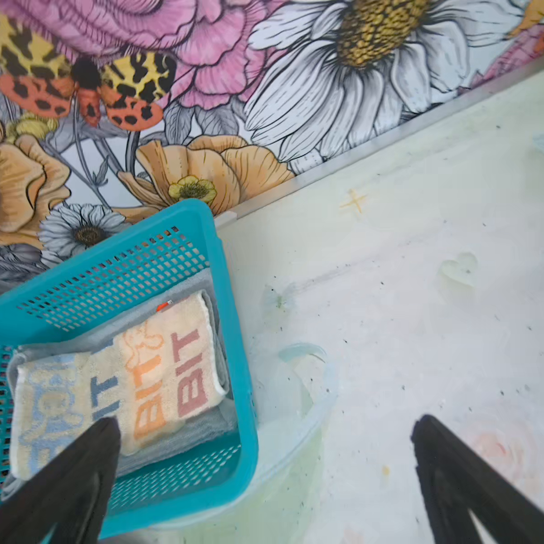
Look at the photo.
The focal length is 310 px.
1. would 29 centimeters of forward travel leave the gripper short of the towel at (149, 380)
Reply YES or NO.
NO
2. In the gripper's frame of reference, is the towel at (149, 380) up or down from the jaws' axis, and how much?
down 18.6 centimeters
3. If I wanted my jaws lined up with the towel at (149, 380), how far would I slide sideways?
left 13.3 centimeters
